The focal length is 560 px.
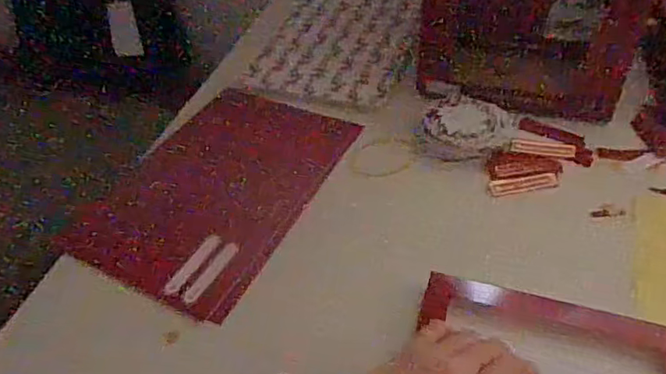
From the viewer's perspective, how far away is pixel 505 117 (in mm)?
541

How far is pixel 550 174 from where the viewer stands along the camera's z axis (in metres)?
0.51

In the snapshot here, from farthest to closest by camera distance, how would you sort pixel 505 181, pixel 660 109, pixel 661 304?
1. pixel 660 109
2. pixel 505 181
3. pixel 661 304

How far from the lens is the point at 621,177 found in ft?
1.67

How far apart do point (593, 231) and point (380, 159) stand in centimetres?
19.8

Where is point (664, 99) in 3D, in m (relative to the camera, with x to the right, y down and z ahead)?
(0.334, -0.088, 0.567)

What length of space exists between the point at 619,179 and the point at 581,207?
5.3 centimetres

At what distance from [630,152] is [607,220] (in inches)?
3.71

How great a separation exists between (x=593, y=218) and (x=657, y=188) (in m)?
0.07

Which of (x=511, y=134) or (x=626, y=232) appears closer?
(x=626, y=232)

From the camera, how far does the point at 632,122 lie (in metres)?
0.56

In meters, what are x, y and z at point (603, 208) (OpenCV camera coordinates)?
(0.232, 0.018, 0.482)

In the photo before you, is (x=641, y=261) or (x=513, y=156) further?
(x=513, y=156)

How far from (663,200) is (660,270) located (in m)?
0.07

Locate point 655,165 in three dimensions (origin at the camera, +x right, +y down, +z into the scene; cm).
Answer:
(29.7, -2.0, 51.8)

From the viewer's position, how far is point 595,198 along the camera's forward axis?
0.49 metres

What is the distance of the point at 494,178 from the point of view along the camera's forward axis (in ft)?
1.67

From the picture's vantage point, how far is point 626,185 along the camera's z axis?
0.50m

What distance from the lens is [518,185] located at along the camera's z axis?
1.652 feet

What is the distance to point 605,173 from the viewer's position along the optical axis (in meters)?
0.52

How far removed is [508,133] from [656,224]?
148 mm

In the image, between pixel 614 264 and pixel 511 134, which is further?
pixel 511 134

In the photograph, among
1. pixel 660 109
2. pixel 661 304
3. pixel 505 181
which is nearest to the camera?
pixel 661 304
